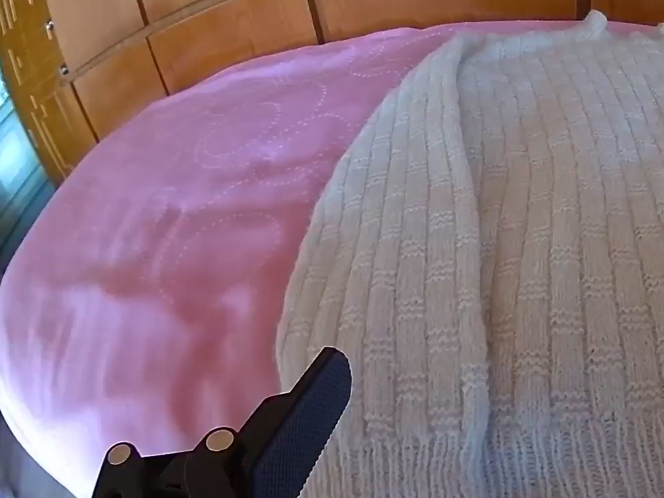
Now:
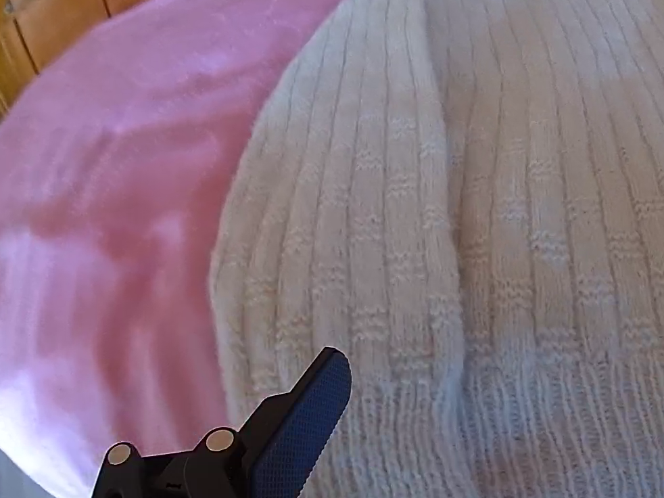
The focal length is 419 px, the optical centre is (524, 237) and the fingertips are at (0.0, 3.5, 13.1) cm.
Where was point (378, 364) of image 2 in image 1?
[417, 419]
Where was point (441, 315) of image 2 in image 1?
[470, 381]
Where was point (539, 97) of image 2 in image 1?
[562, 184]
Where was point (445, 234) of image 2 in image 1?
[476, 313]
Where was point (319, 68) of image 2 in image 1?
[368, 163]
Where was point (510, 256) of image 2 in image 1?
[531, 331]
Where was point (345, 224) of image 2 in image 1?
[393, 304]
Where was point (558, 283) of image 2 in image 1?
[571, 353]
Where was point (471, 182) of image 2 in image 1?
[501, 267]
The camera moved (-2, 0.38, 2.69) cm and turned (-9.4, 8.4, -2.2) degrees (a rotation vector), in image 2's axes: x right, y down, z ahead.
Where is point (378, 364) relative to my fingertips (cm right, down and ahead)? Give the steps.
Same point in image 1: (417, 419)
Lens distortion: noticeable, but triangulation still works here
Corrected for the turn = (417, 419) rotated by (9.4, -8.4, 2.2) degrees = (351, 343)
Disparity in x = 351 - 378 = -27 px
Pixels from centre = 351 - 524 = -173 px
Depth = (focal length * move right - pixels from centre * move ahead) / disparity = (419 * (-2) - (-173) * 2.69) / (-27) = (-838 - (-465.37)) / (-27) = -372.63 / (-27) = 13.8 cm
Right of the camera ≈ -5.2 cm
Down from the camera ≈ 4.5 cm
From the fingertips = (right, down, depth) - fingertips = (-5.2, 4.5, 13.8) - (0.0, 3.5, 13.1) = (-5.2, 1.0, 0.7) cm
If I closed now, would that point be between the fingertips? no
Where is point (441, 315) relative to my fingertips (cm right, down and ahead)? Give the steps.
Same point in image 1: (470, 381)
Lens distortion: small
Corrected for the turn = (470, 381) rotated by (9.4, -8.4, 2.2) degrees = (405, 307)
Disparity in x = 405 - 441 = -36 px
Pixels from centre = 405 - 524 = -119 px
Depth = (focal length * move right - pixels from centre * move ahead) / disparity = (419 * (-2) - (-119) * 2.69) / (-36) = (-838 - (-320.11)) / (-36) = -517.89 / (-36) = 14.4 cm
Right of the camera = (x - centre x) * depth / focal length = (441 - 524) * 14.4 / 419 = -2.9 cm
Down from the camera = (y - centre y) * depth / focal length = (315 - 237) * 14.4 / 419 = 2.7 cm
From the fingertips = (right, down, depth) - fingertips = (-2.9, 2.7, 14.4) - (0.0, 3.5, 13.1) = (-2.9, -0.8, 1.3) cm
If I closed now, would that point be between the fingertips? no
